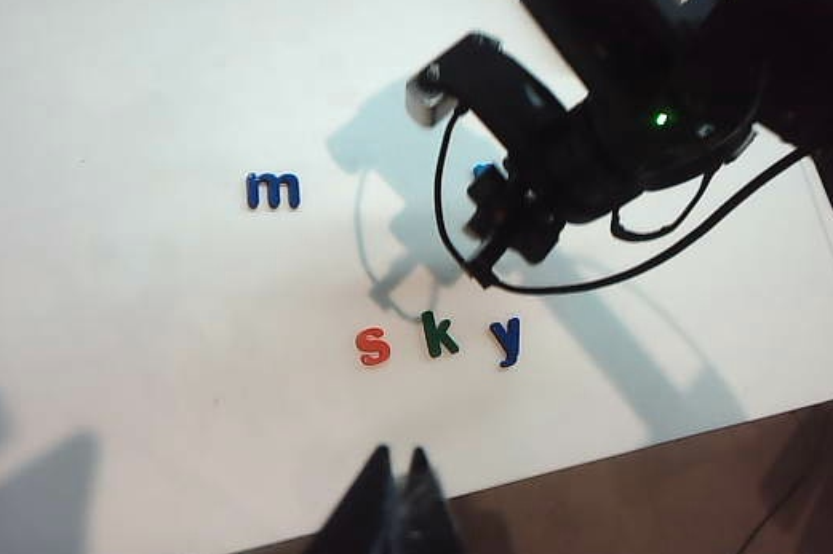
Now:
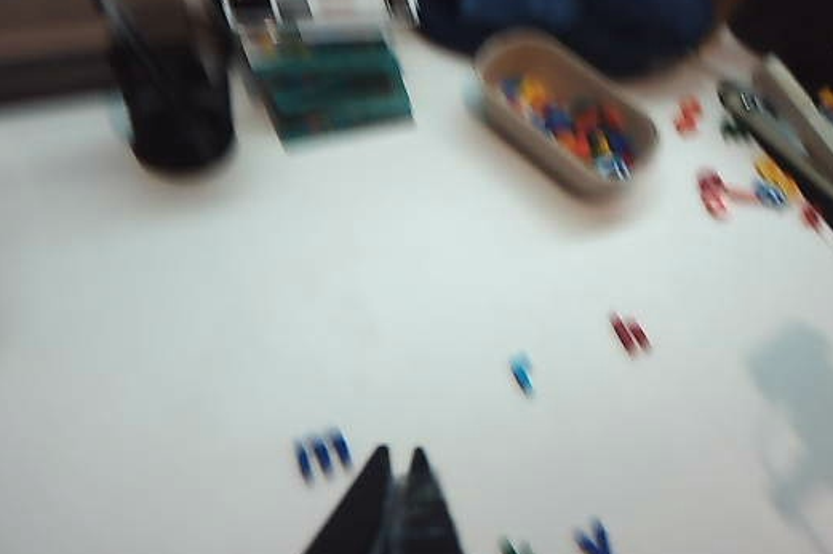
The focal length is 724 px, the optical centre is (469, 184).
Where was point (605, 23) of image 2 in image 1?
out of view
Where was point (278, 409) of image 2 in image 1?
[237, 149]
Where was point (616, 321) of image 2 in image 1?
hidden
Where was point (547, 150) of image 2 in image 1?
out of view
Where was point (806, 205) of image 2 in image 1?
hidden
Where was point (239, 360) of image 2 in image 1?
[205, 88]
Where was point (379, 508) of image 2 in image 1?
on the gripper
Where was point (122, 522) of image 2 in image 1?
[55, 208]
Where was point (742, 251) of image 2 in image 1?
hidden
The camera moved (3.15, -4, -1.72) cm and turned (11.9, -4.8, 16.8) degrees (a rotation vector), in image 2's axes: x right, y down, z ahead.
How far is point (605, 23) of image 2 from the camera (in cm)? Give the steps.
Match in image 1: out of view, so can't triangulate
Depth by eye ≈ 74.4 cm
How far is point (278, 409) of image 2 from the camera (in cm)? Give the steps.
Match in image 1: (237, 149)
Lens distortion: small
Corrected for the turn = (237, 149) rotated by (-11.9, 4.8, -16.8) degrees = (319, 358)
Parallax in y = 358 - 409 = -51 px
Pixels from centre = 358 - 184 = 174 px
Depth = (focal length × move down - pixels from centre × move ahead) / parallax = (724 × (-4) - 174 × (-1.72)) / (-51) = (-2896 - (-299.28)) / (-51) = -2596.72 / (-51) = 50.9 cm
